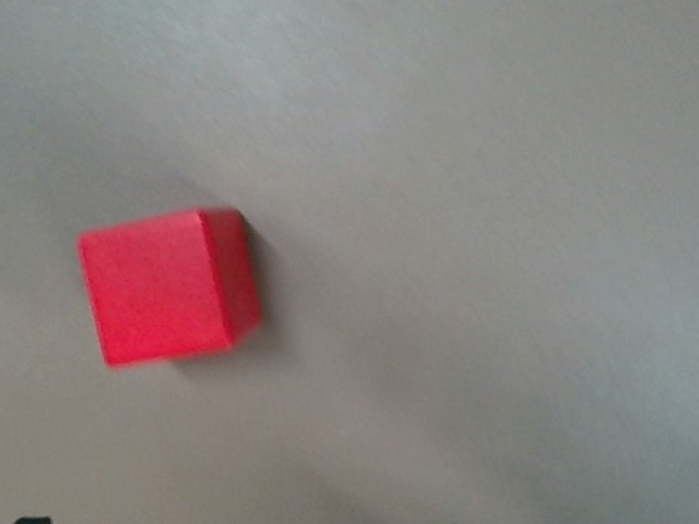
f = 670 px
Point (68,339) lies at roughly 289 mm from the camera.
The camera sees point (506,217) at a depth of 270 mm.
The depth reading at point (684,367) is 272 mm.
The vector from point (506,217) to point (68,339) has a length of 195 mm.
